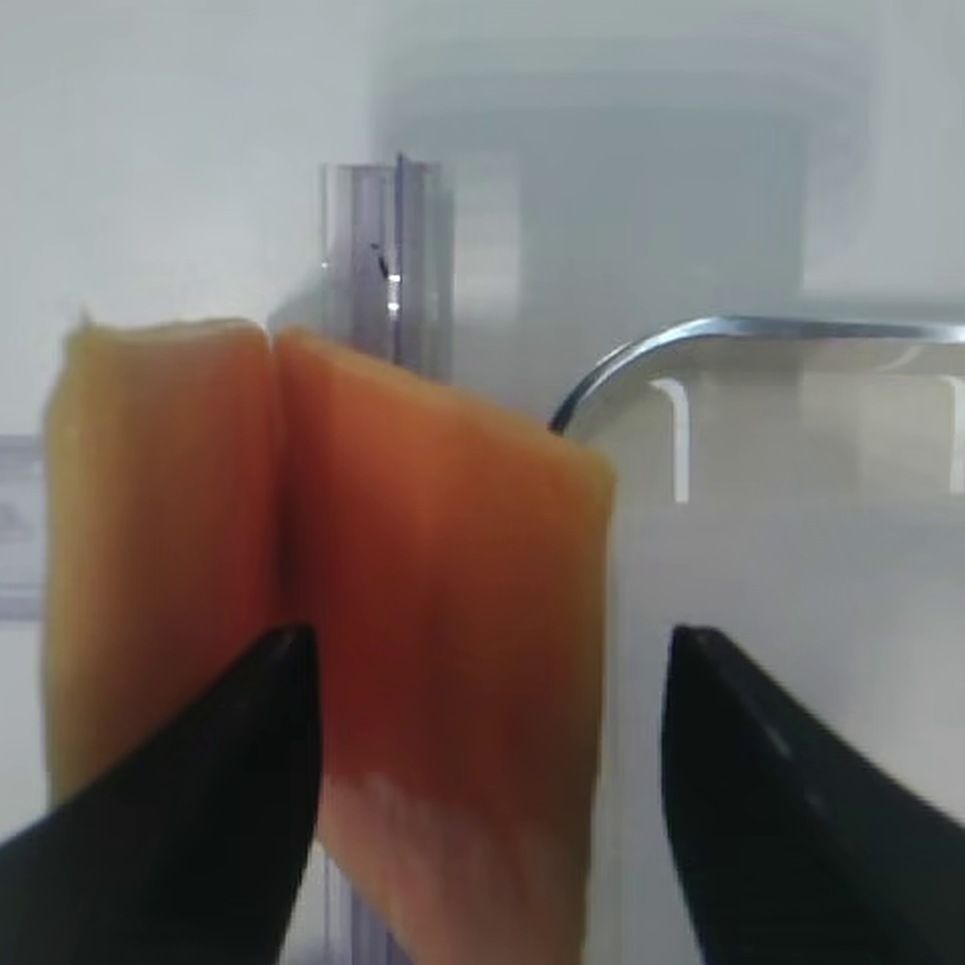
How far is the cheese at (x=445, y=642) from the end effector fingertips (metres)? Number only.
0.007
